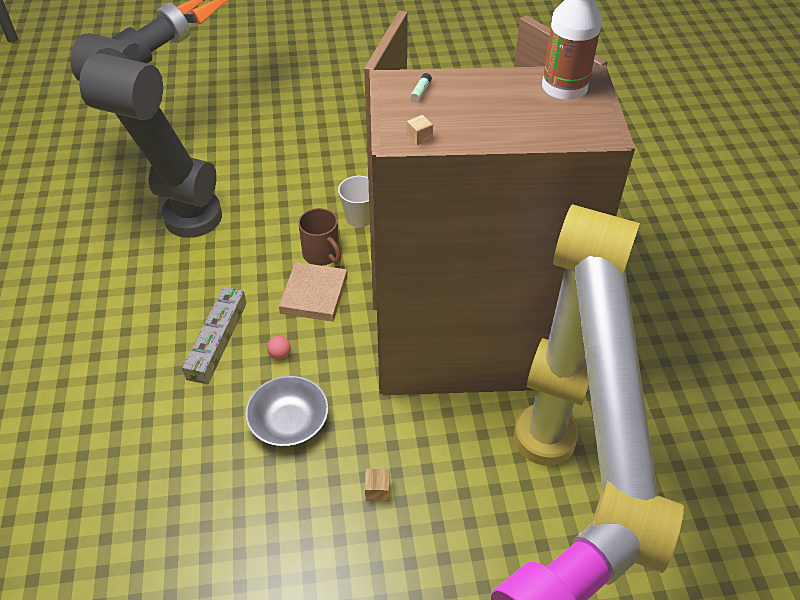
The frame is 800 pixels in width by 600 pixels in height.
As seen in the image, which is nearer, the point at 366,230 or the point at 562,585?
the point at 562,585

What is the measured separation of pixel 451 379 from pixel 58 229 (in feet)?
2.931

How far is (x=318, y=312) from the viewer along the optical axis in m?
1.524

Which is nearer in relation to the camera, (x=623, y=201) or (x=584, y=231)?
(x=584, y=231)

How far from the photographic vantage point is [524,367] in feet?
4.541

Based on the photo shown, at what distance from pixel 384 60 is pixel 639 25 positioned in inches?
50.14

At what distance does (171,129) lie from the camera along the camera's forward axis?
4.870 feet

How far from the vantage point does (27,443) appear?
1368mm

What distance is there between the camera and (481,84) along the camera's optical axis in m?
1.122

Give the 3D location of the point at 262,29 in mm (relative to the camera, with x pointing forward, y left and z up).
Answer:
(2182, 367, 722)

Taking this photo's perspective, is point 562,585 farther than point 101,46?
No

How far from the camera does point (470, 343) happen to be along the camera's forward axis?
4.352 ft

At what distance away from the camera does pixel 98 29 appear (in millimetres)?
2181

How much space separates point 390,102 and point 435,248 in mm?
210

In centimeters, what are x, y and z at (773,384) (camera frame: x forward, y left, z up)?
(144.8, -66.1, -15.0)

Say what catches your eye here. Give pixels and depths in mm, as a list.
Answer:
- ball [278, 347]: 1450 mm
- mug [319, 244]: 1584 mm

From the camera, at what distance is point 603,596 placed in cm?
120.4

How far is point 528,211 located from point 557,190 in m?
0.050
